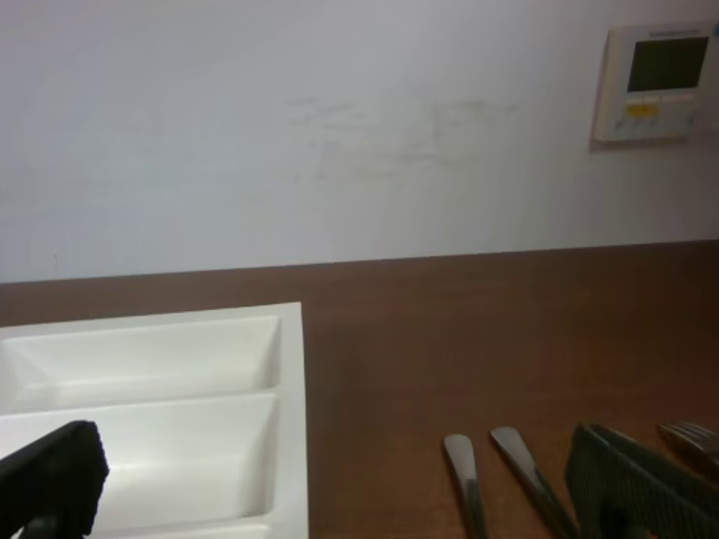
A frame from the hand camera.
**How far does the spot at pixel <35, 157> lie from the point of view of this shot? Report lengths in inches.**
Approximately 21.9 in.

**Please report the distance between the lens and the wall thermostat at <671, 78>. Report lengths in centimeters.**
Close to 57.7 cm.

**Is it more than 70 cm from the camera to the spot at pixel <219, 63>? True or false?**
False

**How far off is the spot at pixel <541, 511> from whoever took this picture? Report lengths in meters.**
Roughly 0.301 m from the viewpoint.

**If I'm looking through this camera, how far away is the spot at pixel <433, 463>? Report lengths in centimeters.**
Its depth is about 33.6 cm.

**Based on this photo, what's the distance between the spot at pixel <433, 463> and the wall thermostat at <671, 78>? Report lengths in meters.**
They're about 0.527 m apart.

